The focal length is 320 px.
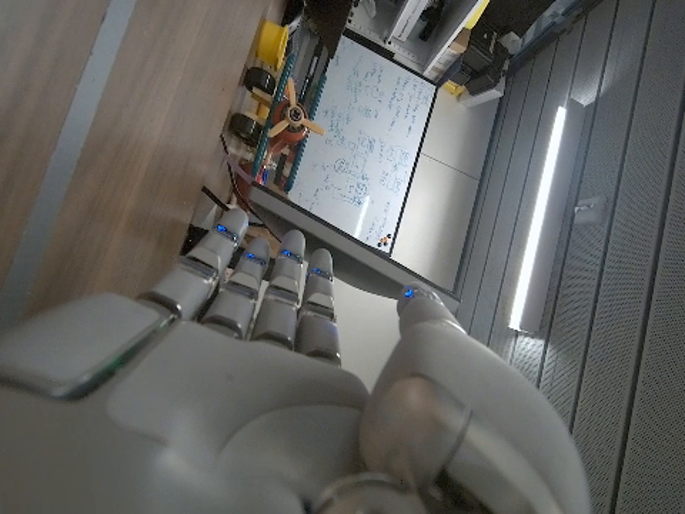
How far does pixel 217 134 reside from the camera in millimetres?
398

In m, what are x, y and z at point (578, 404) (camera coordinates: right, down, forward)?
(1.016, 0.589, 1.379)

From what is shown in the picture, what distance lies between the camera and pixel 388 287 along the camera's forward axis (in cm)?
50.8

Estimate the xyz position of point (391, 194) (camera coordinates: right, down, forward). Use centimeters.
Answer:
(32.6, -38.0, 212.3)

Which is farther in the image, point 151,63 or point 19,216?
point 151,63

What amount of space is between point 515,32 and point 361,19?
1094 millimetres

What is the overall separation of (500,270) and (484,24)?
1.515 metres

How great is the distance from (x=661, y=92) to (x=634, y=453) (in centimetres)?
143.4

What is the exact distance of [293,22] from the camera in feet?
2.770

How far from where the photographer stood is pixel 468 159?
8.180 ft

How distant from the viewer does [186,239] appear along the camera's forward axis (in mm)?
424

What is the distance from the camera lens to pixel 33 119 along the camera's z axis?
0.422ft

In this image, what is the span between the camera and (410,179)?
7.168 feet

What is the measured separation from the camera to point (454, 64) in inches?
87.03

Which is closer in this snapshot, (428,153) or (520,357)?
(520,357)

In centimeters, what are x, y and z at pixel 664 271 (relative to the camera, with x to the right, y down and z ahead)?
(124.2, 5.5, 125.8)

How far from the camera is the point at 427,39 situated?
2282mm

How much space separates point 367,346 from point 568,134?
1668 millimetres

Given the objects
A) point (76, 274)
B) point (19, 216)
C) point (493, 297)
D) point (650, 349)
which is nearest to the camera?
point (19, 216)

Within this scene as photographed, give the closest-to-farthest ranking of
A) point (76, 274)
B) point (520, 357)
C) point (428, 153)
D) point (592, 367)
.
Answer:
point (76, 274)
point (592, 367)
point (520, 357)
point (428, 153)

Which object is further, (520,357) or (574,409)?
(520,357)

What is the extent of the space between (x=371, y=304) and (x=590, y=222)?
1282 mm

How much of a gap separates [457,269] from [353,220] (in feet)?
3.093
